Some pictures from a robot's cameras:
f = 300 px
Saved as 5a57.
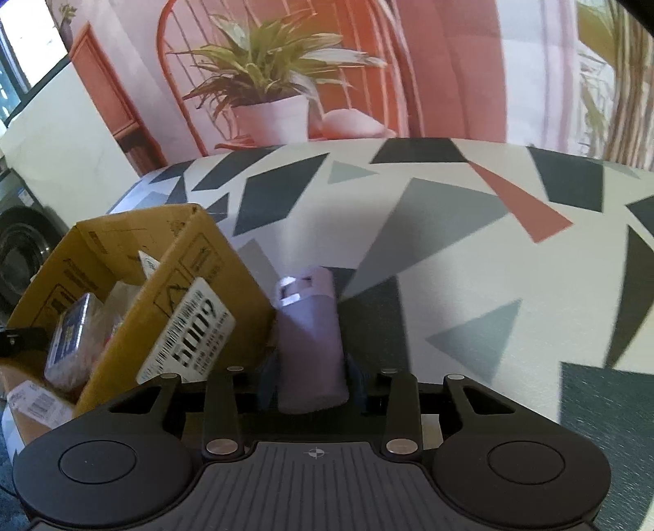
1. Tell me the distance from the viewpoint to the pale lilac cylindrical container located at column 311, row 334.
Around 13.7 centimetres.
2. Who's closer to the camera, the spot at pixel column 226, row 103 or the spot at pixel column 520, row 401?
The spot at pixel column 520, row 401.
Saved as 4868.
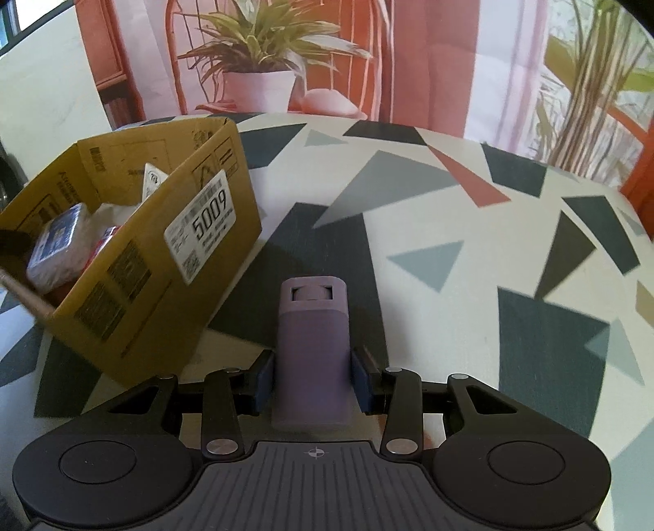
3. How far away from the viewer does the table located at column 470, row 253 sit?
Around 22.5 centimetres.
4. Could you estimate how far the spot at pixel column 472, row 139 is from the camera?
Around 36.7 centimetres.
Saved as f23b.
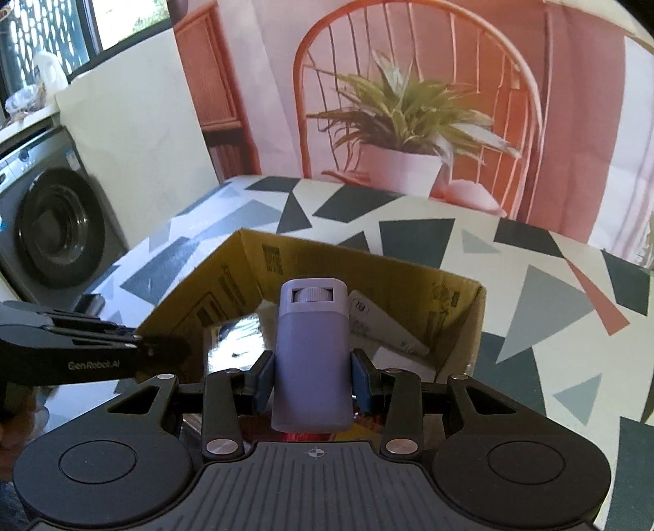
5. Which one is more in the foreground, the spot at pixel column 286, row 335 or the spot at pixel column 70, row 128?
The spot at pixel column 286, row 335.
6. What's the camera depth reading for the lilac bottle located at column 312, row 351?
Around 12.6 centimetres.
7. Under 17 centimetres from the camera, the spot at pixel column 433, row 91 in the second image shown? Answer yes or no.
No.
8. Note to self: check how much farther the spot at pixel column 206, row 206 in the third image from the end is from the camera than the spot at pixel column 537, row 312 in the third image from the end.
Around 22.0 centimetres.
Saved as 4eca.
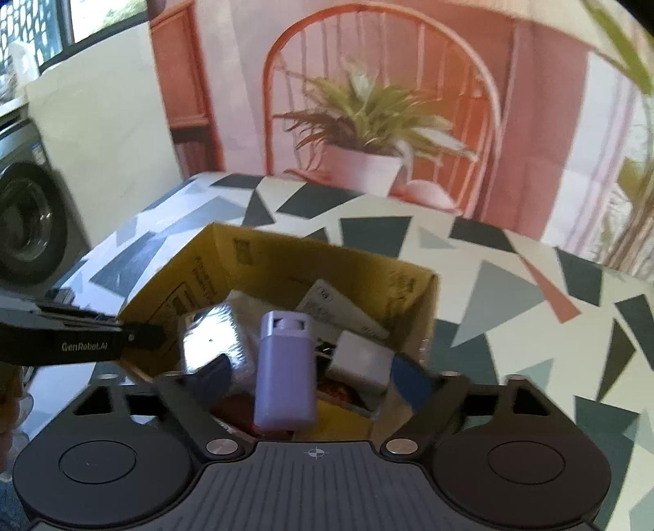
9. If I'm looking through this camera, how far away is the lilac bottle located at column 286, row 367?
Around 20.5 centimetres.
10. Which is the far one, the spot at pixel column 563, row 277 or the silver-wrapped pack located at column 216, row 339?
The spot at pixel column 563, row 277.
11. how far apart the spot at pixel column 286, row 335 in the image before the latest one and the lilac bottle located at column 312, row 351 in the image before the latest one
Around 1.4 centimetres.
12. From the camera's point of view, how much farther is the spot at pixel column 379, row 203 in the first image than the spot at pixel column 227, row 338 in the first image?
Around 11.0 centimetres.
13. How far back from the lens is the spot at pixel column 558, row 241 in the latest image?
Around 38.5 centimetres.
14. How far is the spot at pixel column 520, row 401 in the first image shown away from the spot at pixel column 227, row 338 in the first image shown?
Around 16.9 centimetres.
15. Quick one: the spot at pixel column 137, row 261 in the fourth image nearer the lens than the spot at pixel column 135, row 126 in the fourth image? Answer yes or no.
Yes.
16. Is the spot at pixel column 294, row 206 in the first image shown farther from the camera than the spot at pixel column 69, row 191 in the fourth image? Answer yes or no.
No.
